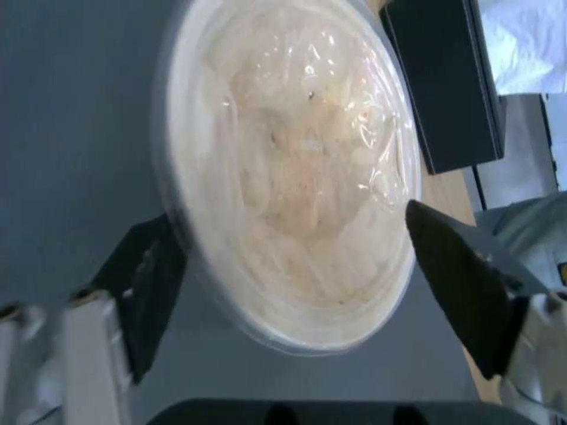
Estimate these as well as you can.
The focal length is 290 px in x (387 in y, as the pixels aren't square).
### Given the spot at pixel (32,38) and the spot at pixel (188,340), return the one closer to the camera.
the spot at pixel (32,38)

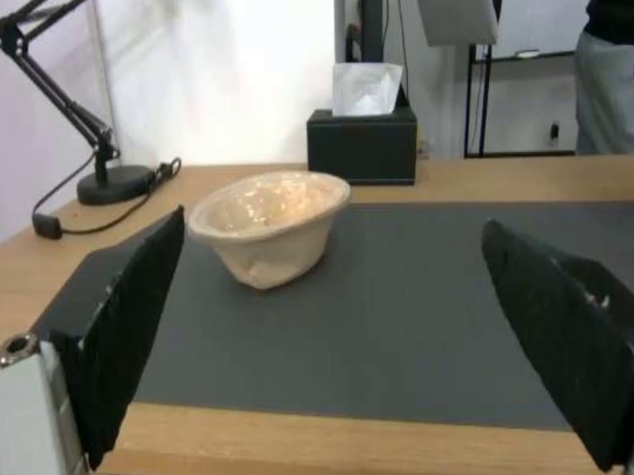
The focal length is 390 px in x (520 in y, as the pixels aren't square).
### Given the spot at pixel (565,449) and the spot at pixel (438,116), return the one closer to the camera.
the spot at pixel (565,449)

